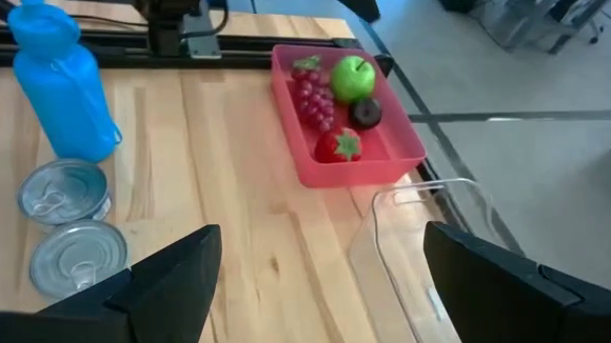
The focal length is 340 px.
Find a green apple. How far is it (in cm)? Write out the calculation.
Pixel: (354, 74)
Edges: (352, 55), (352, 103)
Size in pixels = 103 - 55 = 48 px
Real size ≈ 8.4 cm
Distance from the camera = focal length * real size / size in pixels = 340 * 8.4 / 48 = 59.5 cm
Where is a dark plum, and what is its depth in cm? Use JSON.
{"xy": [367, 111], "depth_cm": 56.5}
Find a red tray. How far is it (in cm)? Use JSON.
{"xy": [385, 165], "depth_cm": 47.7}
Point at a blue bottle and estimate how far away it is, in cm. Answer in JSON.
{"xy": [61, 81], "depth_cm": 33.2}
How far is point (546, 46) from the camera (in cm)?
311.6
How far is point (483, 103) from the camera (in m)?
2.329
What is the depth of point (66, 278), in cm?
32.2
